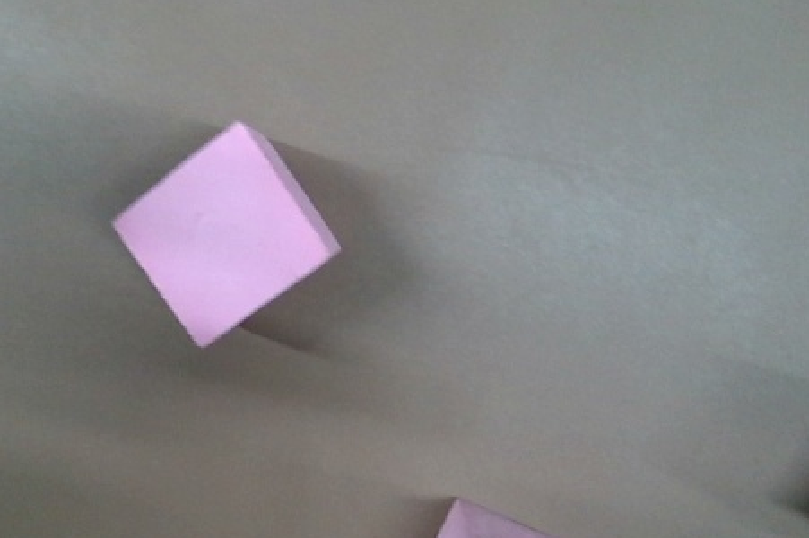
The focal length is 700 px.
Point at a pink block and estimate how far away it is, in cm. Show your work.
Position in the image: (228, 230)
Endpoints: (178, 167), (271, 298)
Size in the image = √((271 − 178)² + (298 − 167)²) = 161 px
Physical size ≈ 6.0 cm
Distance from the camera = focal length × physical size / size in the image = 700 × 6.0 / 161 = 26.1 cm
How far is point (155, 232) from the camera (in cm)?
26.2
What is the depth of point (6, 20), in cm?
31.1
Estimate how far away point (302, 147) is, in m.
0.311
